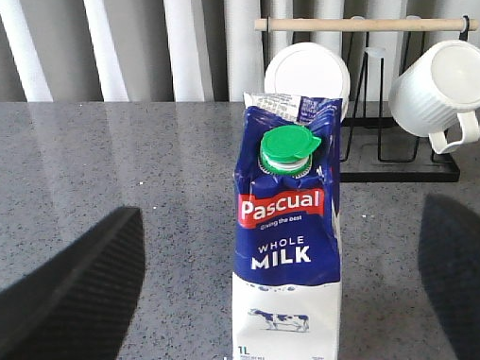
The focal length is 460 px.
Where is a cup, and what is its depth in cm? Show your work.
Location: (450, 81)
Edge pixels: (416, 62), (479, 130)
Size in the image = sqrt((479 - 416)**2 + (130 - 62)**2) = 93 px
Physical size ~ 9.1 cm
Depth = focal length * physical size / size in the image = 460 * 9.1 / 93 = 45.0 cm
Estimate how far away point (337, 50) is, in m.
0.628
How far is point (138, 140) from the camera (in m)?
0.609
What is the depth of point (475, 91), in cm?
45.3
